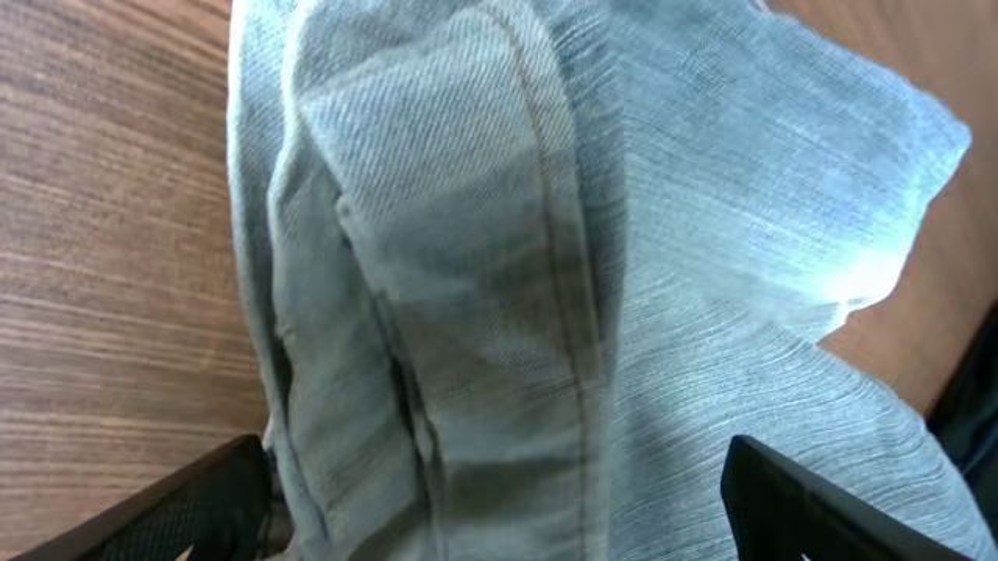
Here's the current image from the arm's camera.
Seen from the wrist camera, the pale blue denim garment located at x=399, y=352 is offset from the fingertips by 2.4 cm to the left.
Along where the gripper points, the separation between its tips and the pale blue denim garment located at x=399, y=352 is 3.5 cm.
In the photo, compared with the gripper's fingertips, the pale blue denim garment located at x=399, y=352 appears higher.
